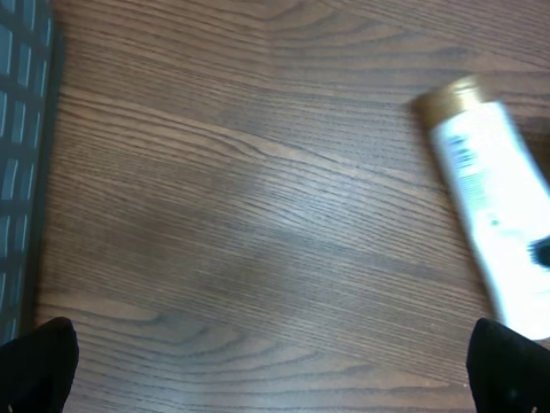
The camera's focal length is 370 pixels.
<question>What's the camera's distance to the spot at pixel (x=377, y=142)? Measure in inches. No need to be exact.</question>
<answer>13</answer>
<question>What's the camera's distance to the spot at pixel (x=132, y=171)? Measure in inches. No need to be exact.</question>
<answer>12</answer>
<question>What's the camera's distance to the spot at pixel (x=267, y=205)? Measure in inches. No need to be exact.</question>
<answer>12</answer>
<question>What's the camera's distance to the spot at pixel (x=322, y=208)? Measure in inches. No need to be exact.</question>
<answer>12</answer>
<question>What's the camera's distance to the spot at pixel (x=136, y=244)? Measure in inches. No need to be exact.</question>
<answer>12</answer>
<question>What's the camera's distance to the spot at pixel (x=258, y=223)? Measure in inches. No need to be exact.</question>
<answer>12</answer>
